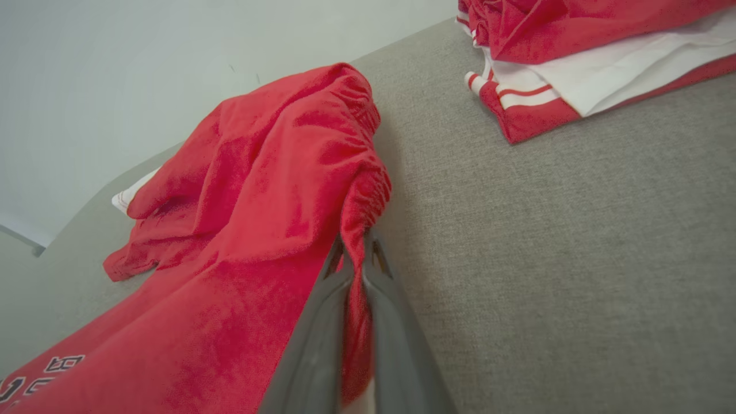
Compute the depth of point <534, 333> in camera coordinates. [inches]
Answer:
roughly 3.9 in
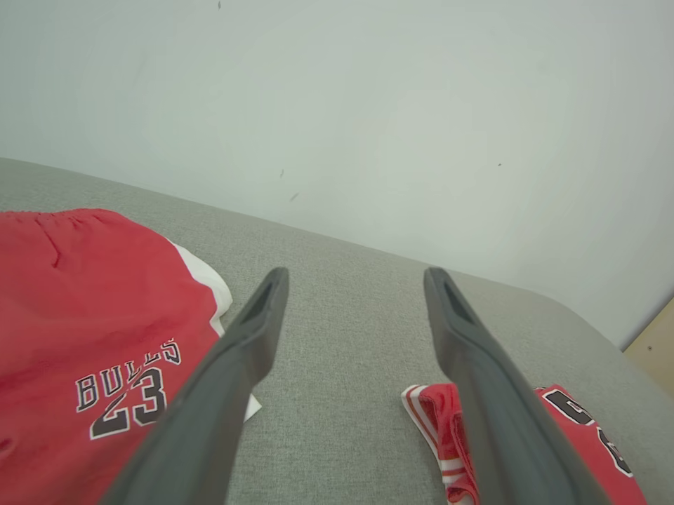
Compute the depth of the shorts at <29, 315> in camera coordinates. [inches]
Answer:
roughly 7.4 in
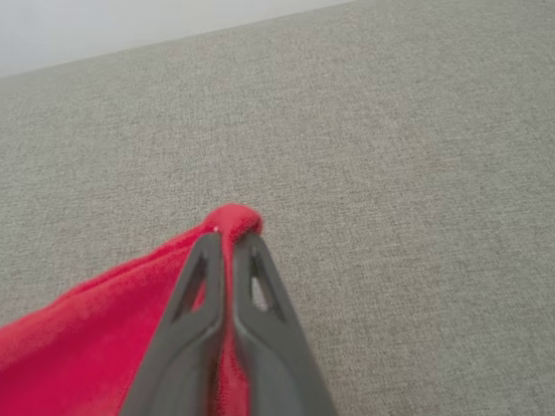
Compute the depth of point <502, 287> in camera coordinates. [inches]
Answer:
roughly 6.9 in
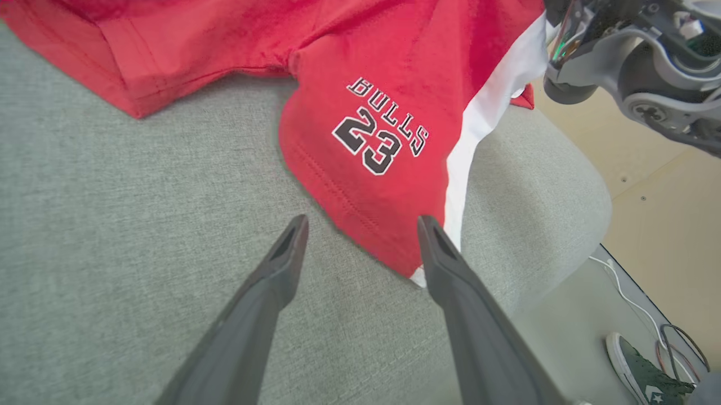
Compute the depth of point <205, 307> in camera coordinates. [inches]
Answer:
roughly 4.6 in
